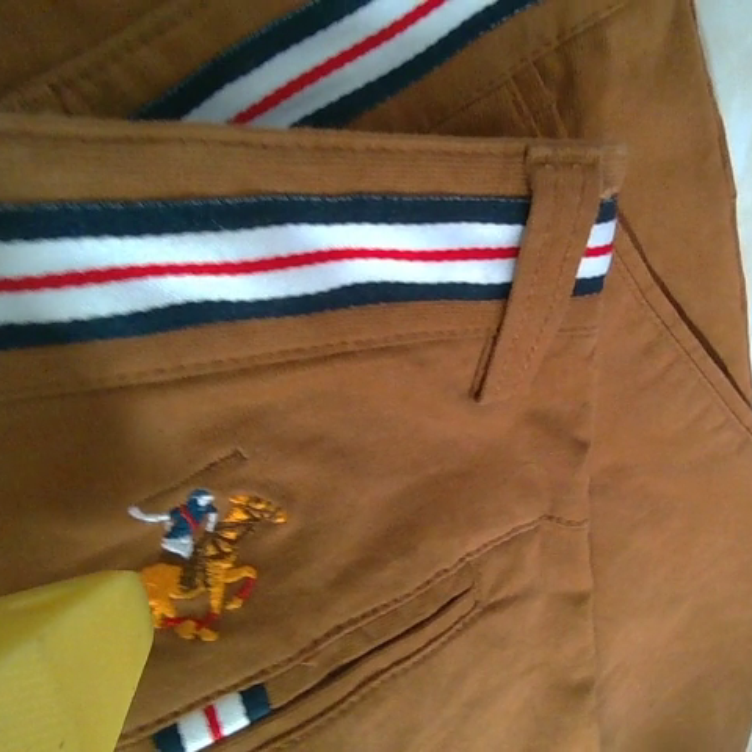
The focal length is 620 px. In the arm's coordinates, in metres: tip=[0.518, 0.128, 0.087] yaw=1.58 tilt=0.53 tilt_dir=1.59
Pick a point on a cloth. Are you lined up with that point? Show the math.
Cloth: at (356, 328)
Where the gripper would land: (328, 437)
Offset right in the picture ≈ 0.006 m
Offset up in the picture ≈ 0.026 m
Picture right, in the arm's axes = (cos(yaw), sin(yaw)) = (cos(1.58), sin(1.58)) = (-0.009, 1.000)
Picture up, in the arm's axes = (-sin(yaw), cos(yaw)) = (-1.000, -0.009)
Move = offset right × picture right + offset up × picture up = 0.006 × (-0.009, 1.000) + 0.026 × (-1.000, -0.009) = (-0.026, 0.006) m
Goal = tip + move = (0.518, 0.128) + (-0.026, 0.006) = (0.492, 0.134) m
Distance to move = √((-0.026)² + 0.006²) = 0.027 m
Lined up (within 0.02 m)? 0.027 ≥ 0.02, so no
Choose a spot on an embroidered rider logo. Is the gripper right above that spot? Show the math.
Embroidered rider logo: at (202, 580)
Where the gripper would land: (328, 437)
Offset right in the picture ≈ -0.032 m
Offset up in the picture ≈ -0.024 m
Picture right, in the arm's axes = (cos(yaw), sin(yaw)) = (cos(1.58), sin(1.58)) = (-0.009, 1.000)
Picture up, in the arm's axes = (-sin(yaw), cos(yaw)) = (-1.000, -0.009)
Move = offset right × picture right + offset up × picture up = -0.032 × (-0.009, 1.000) + (-0.024) × (-1.000, -0.009) = (0.024, -0.032) m
Goal = tip + move = (0.518, 0.128) + (0.024, -0.032) = (0.542, 0.096) m
Distance to move = √(0.024² + (-0.032)²) = 0.040 m
Lined up (within 0.02 m)? 0.040 ≥ 0.02, so no
